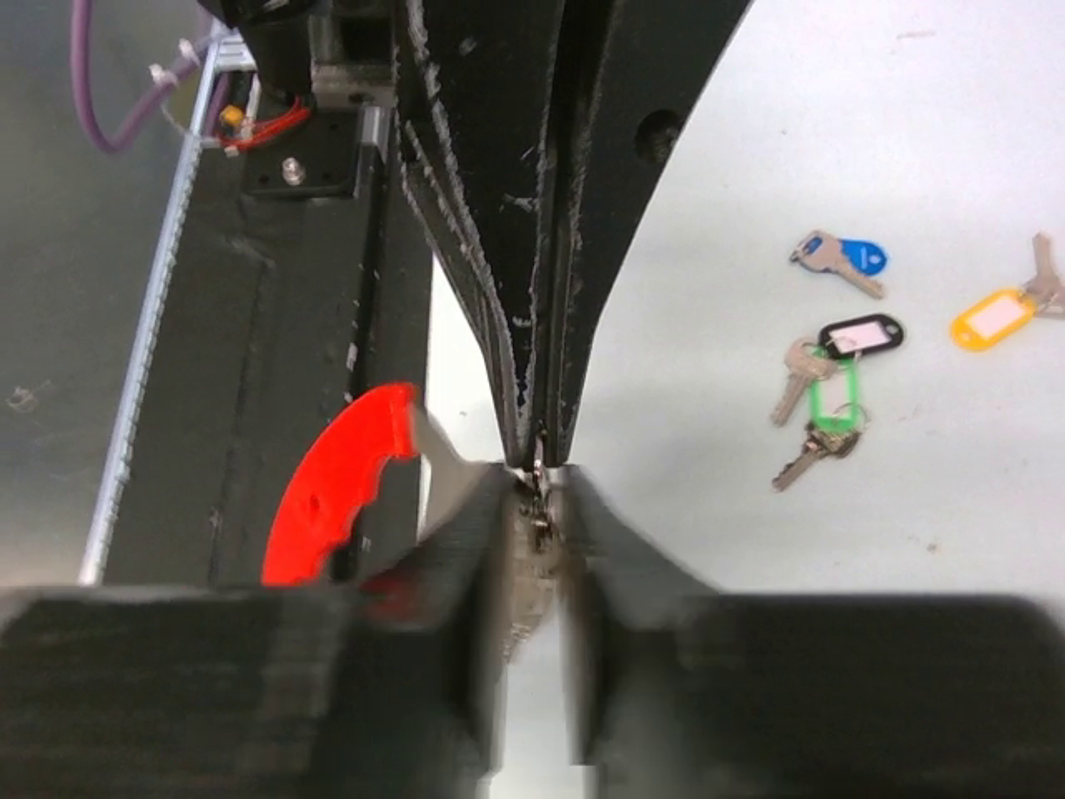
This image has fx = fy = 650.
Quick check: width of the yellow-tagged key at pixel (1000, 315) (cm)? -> ~2.2cm
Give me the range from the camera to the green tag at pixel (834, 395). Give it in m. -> ~0.333m
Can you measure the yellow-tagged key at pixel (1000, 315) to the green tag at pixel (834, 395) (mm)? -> ~104mm
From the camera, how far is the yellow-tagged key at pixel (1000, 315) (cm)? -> ~34.3cm
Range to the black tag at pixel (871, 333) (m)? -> ~0.341m
